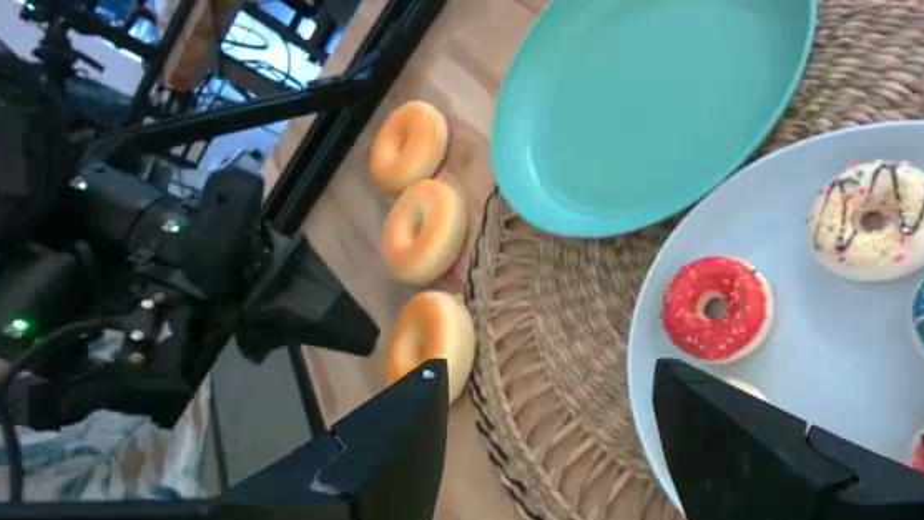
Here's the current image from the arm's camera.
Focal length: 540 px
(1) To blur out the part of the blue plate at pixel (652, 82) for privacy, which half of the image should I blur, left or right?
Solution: Right
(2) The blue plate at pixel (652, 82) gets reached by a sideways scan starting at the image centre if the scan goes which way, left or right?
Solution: Right
